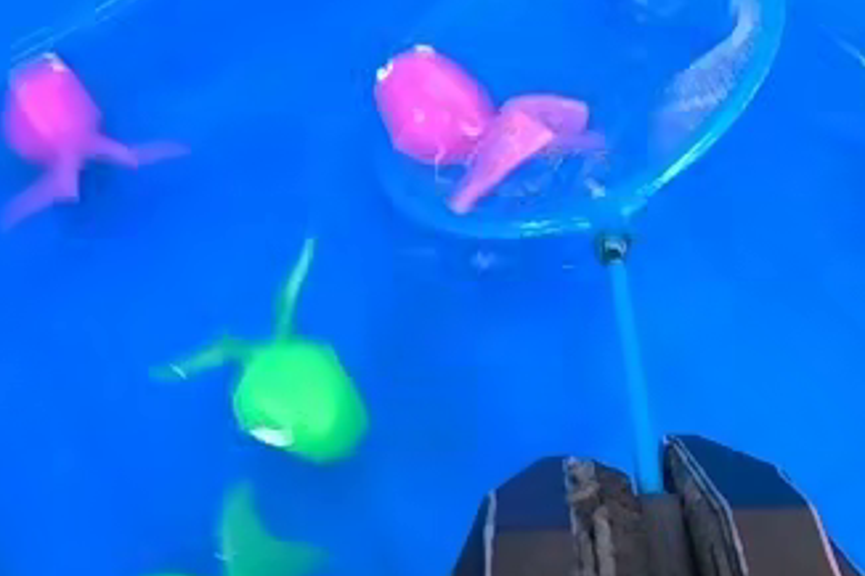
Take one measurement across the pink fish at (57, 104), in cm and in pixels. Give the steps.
True size ≈ 2.2 cm
Endpoints: (38, 60), (84, 165)
Size in pixels = √((84 - 38)² + (165 - 60)²) = 115 px
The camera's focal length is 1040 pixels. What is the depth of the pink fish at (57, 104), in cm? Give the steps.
Distance = focal length × true size / size in pixels = 1040 × 2.2 / 115 = 19.9 cm
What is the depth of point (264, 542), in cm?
16.7
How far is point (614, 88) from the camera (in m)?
0.181
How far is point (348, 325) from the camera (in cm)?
18.4
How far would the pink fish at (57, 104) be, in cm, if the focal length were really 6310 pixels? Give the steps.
Distance = focal length × true size / size in pixels = 6310 × 2.2 / 115 = 120.7 cm
